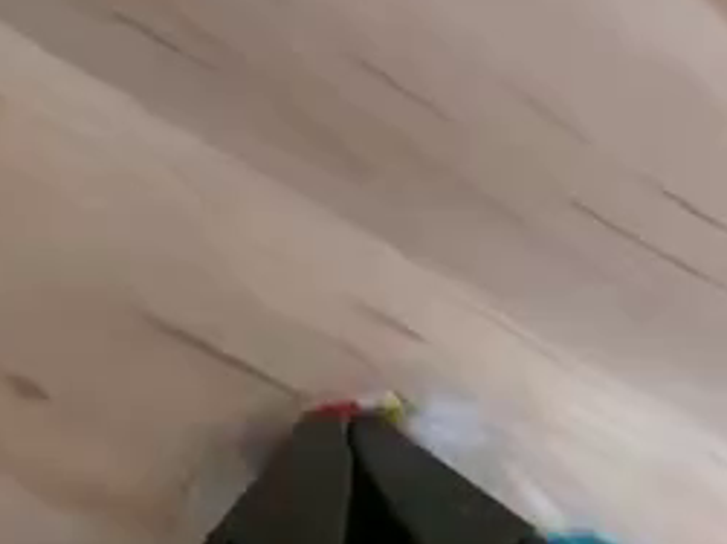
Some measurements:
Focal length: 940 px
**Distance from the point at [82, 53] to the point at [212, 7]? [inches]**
0.5 in.

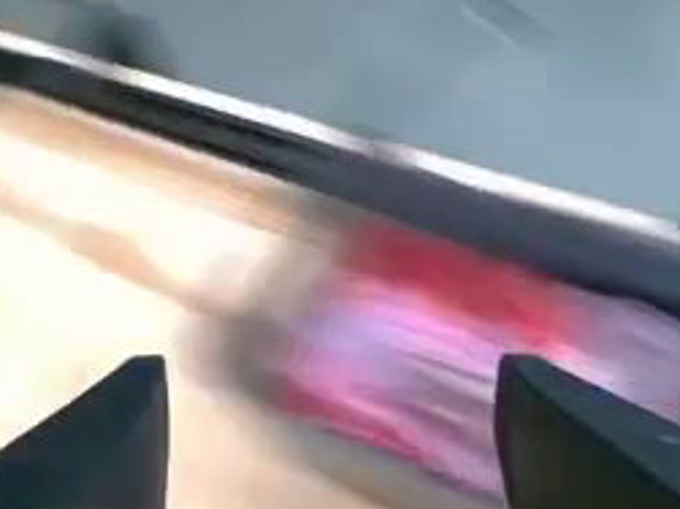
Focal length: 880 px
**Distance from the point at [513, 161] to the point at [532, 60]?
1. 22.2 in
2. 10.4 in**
2

